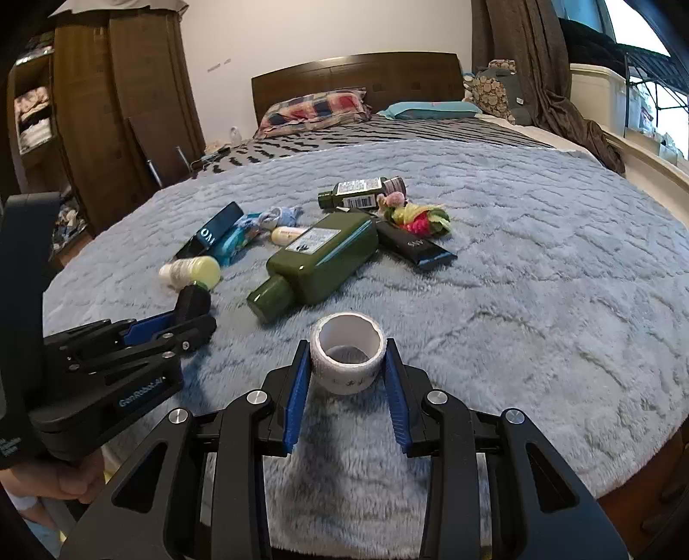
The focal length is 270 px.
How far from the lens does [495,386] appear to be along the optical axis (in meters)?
0.11

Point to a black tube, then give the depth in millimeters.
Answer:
(416, 248), 188 millimeters

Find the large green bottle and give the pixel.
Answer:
(321, 259)

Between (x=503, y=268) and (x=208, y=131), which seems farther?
(x=208, y=131)

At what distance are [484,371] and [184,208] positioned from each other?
1.855 feet

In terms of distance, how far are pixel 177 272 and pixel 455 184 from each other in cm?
35.0

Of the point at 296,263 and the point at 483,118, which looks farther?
the point at 483,118

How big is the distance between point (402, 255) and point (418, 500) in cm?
16.1

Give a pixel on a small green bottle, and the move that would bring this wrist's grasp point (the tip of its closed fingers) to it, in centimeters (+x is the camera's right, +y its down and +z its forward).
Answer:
(355, 192), offset (1.2, -13.7, 15.1)

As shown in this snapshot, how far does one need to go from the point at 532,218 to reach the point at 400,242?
163 millimetres

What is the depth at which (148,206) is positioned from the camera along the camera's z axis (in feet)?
1.97

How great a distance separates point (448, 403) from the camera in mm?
71

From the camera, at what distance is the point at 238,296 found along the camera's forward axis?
0.672 feet

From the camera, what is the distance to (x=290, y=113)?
129.3 cm

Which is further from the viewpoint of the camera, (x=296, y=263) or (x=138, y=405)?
(x=296, y=263)

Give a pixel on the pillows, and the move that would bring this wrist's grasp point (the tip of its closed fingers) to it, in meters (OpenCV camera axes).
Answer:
[315,106], offset (-0.167, -1.045, 1.133)

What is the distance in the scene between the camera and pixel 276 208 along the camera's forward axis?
267 mm

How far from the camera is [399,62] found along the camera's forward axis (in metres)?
1.31

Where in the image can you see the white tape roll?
[348, 358]

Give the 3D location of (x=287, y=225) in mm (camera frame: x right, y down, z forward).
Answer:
(-61, -62, 278)

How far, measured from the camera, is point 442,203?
0.893 feet

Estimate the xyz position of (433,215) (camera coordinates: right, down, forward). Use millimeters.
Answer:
(73, -56, 205)
